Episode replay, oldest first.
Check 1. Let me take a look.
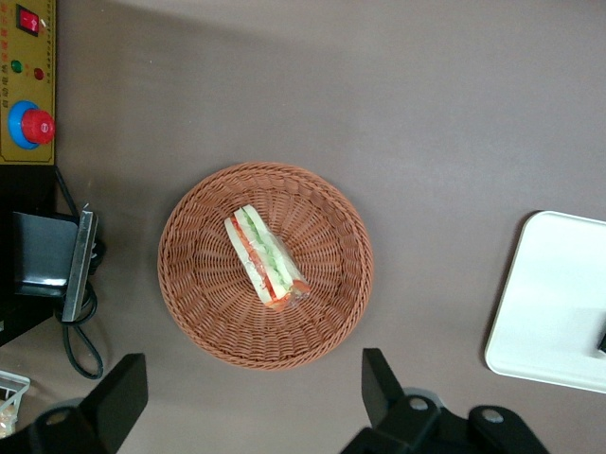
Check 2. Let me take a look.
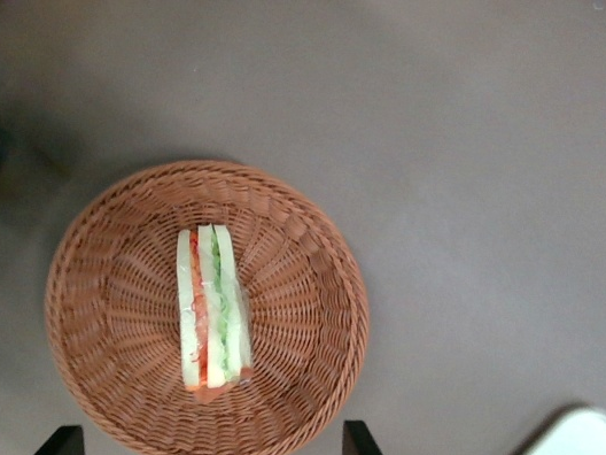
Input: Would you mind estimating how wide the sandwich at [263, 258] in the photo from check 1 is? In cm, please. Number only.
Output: 5.5
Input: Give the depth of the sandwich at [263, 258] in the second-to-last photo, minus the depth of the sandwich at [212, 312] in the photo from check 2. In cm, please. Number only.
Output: 9.5
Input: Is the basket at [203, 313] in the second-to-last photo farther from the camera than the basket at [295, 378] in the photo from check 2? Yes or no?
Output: yes
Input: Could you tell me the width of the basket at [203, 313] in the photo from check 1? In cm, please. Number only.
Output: 29.3
